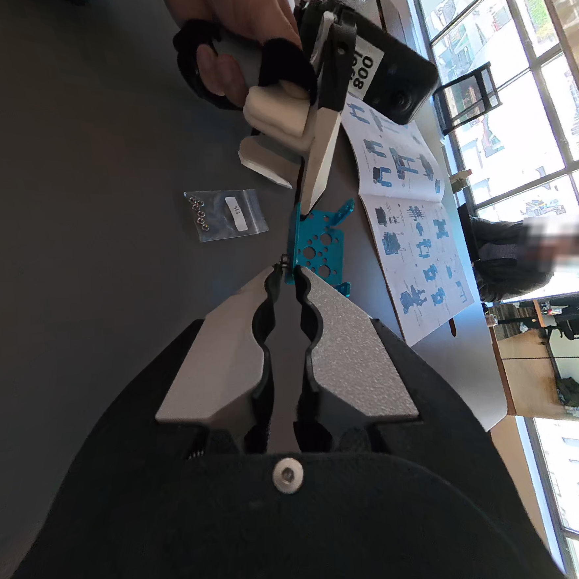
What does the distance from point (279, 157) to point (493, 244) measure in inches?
82.07

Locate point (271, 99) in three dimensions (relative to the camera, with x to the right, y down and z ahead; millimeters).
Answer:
(-11, -114, 161)

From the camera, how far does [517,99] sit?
113.96 inches

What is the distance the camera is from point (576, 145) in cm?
251.7

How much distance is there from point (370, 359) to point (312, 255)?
93mm

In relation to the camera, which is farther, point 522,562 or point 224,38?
point 224,38

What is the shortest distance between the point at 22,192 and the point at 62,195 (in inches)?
0.65

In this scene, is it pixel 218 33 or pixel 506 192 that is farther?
pixel 506 192

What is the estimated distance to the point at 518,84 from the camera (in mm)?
2891

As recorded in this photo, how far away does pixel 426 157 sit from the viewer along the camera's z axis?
50.0cm

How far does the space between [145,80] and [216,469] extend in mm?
260

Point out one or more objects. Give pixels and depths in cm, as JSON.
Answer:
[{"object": "blue perforated metal bracket", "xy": [318, 245], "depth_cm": 16.5}, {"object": "open instruction booklet", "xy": [414, 235], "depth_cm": 41.9}, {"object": "small dark screw", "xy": [284, 259], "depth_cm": 14.9}, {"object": "dark table", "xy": [96, 214], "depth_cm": 16.1}]

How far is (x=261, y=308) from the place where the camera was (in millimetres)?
101

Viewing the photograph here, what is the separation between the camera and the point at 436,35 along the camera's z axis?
141.88 inches

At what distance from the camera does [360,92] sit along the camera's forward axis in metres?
0.235

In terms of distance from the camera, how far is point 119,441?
0.195ft

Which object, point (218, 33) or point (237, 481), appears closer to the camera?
point (237, 481)

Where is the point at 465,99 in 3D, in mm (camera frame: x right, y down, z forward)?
(1518, -1630, 2280)
